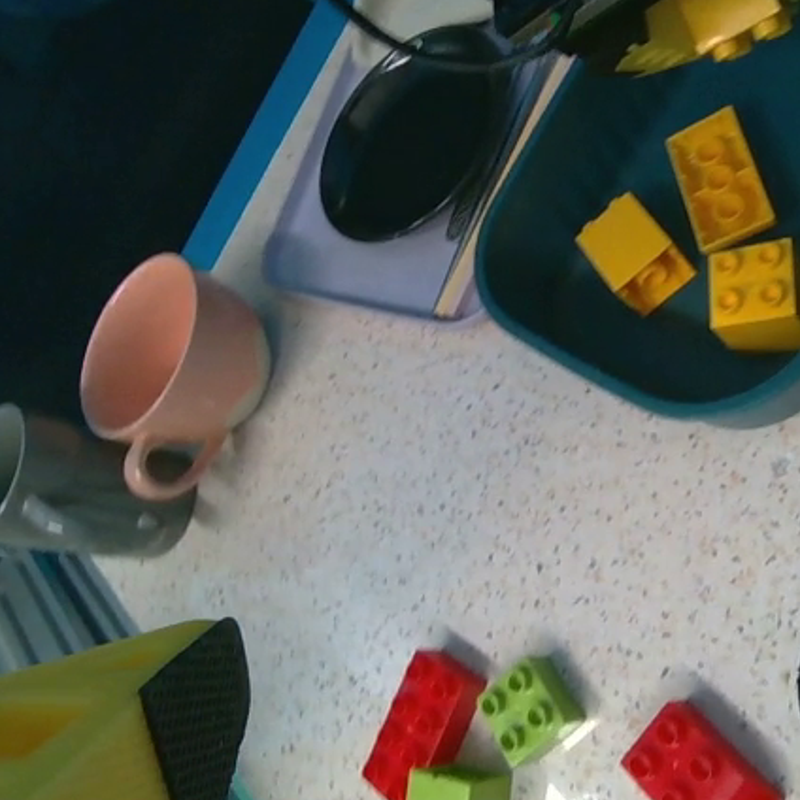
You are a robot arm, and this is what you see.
Input: In the camera image, which side of the hand is the grey mug on: right or left?
Output: Left.
Input: in this photo, which way does the grey mug have to slide to end up at the black round dish at pixel (406, 138): right or left?
Output: Right.
Input: Compared to the black round dish at pixel (406, 138), which way vertically is the grey mug in the image, down or up?
Output: Down.
